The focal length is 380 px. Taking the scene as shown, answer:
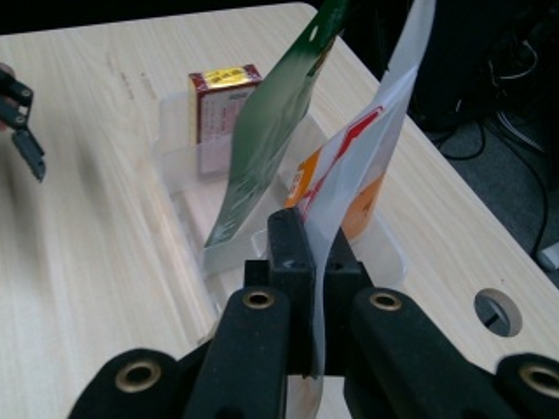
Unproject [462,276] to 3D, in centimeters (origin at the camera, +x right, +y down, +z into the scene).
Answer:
(19.0, 7.0, 40.4)

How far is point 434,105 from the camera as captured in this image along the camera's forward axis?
4.829 feet

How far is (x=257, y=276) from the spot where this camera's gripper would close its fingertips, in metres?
0.02

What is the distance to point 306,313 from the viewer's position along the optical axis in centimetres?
7.8

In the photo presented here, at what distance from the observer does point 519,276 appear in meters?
0.42

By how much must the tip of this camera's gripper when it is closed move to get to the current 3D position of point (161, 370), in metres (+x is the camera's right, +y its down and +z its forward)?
(-0.021, 0.017, -0.058)

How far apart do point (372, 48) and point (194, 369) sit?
1.65 meters

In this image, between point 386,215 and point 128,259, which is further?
point 386,215

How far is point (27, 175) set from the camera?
0.37m

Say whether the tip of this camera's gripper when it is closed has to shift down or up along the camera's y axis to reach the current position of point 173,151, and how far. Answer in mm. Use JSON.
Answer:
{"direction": "up", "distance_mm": 60}

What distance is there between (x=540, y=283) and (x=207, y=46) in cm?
50.8

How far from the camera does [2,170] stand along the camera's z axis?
0.37m

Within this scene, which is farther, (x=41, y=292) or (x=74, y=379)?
(x=41, y=292)

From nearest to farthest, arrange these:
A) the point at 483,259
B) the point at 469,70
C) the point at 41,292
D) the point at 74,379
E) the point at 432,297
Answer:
1. the point at 74,379
2. the point at 41,292
3. the point at 432,297
4. the point at 483,259
5. the point at 469,70

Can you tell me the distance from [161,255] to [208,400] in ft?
1.06

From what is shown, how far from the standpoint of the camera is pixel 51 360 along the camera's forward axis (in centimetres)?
28.8

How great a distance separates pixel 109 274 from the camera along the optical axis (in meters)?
0.33

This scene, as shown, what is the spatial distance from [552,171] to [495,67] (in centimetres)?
45.2

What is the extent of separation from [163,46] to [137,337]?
1.299 ft

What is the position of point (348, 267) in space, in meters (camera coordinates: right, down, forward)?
(0.014, 0.012, 0.081)

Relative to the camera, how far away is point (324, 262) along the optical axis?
0.08 m

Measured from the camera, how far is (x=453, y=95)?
142.2cm

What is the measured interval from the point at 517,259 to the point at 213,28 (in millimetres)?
503

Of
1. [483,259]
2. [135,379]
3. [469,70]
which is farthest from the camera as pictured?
[469,70]

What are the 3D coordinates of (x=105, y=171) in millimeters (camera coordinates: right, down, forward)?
(-183, -40, 391)

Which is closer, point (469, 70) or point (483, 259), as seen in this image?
point (483, 259)

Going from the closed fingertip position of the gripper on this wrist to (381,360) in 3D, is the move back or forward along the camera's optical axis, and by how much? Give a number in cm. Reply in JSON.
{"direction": "back", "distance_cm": 5.4}
